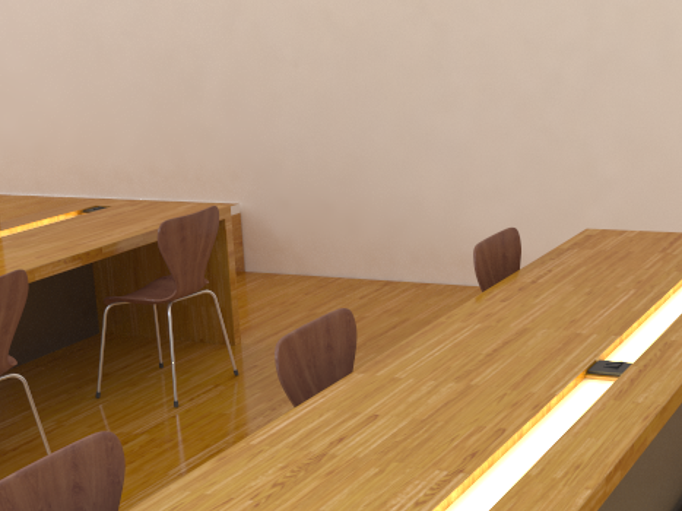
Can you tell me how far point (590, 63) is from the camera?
19.5 feet

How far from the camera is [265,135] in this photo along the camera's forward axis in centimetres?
687

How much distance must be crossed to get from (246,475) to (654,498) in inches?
35.4

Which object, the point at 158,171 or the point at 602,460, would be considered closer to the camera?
the point at 602,460

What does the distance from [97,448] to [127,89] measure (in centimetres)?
497

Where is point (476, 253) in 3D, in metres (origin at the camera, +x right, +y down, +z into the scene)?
(0.42, -0.01, 3.98)

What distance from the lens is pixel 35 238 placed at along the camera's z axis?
5037mm

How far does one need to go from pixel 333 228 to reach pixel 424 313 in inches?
39.1

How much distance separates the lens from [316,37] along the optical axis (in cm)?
661

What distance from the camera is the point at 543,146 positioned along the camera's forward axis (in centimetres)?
615

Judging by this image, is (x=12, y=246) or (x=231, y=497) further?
(x=12, y=246)

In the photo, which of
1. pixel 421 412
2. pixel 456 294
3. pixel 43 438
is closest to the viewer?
pixel 421 412

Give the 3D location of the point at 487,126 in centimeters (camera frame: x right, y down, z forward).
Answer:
(71, -63, 626)

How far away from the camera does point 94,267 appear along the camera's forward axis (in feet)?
19.4

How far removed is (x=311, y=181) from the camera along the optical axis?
6797mm

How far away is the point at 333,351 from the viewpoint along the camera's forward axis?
10.7ft

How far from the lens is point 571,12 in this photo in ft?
19.5

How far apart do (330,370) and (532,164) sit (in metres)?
3.17

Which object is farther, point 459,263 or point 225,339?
point 459,263

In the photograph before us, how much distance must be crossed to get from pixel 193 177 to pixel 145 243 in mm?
2127

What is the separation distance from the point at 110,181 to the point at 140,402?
272 cm

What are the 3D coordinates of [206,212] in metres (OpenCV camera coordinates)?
(-0.50, -0.16, 4.95)

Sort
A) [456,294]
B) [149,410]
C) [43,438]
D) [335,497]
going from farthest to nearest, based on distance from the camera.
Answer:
[456,294]
[149,410]
[43,438]
[335,497]
